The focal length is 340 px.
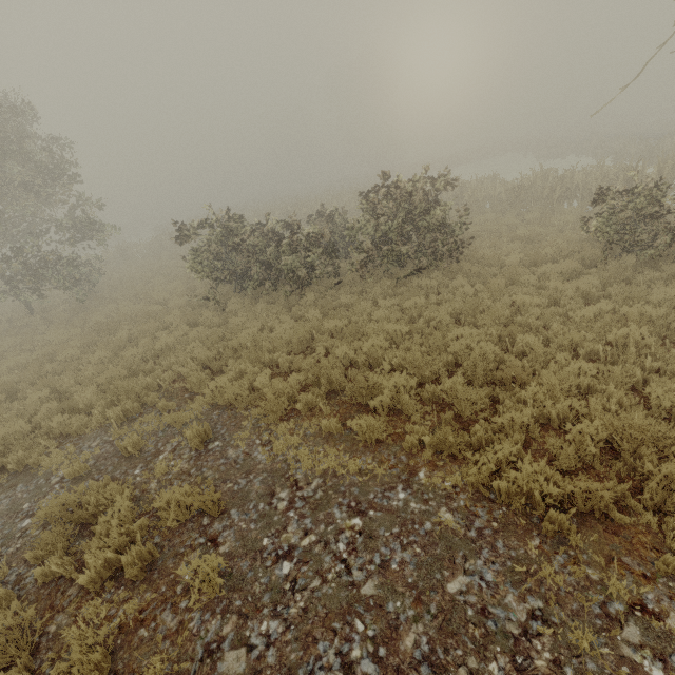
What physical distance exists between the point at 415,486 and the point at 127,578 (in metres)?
4.18

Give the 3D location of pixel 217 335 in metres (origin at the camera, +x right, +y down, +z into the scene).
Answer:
(-3.58, -0.05, 10.09)

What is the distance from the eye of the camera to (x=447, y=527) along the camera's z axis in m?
4.35

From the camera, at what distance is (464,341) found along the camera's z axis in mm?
7137

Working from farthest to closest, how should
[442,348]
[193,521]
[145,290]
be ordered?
[145,290] → [442,348] → [193,521]

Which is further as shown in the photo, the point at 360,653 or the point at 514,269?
the point at 514,269

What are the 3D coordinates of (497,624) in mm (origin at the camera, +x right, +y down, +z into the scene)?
(1614, 2904, 3410)

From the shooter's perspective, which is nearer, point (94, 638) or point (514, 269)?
point (94, 638)

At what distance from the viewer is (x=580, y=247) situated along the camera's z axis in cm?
1098

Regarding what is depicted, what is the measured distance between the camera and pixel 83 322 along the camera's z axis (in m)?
15.5

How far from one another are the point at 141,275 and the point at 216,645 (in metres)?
20.5

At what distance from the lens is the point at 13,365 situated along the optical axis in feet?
38.7

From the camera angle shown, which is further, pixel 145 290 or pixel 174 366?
pixel 145 290

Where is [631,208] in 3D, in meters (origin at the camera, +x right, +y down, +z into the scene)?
(7.61, -3.35, 8.74)

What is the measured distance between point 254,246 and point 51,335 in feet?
28.9

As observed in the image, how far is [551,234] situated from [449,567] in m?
12.6

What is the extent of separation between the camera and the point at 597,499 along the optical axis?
12.9 ft

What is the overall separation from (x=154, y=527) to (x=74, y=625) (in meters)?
1.29

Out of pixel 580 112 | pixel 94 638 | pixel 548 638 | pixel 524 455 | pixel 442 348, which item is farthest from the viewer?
pixel 580 112

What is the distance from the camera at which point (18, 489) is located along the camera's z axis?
6660 mm

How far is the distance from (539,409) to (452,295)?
15.8ft

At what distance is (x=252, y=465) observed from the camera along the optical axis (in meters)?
5.97

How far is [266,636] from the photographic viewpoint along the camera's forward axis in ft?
12.2
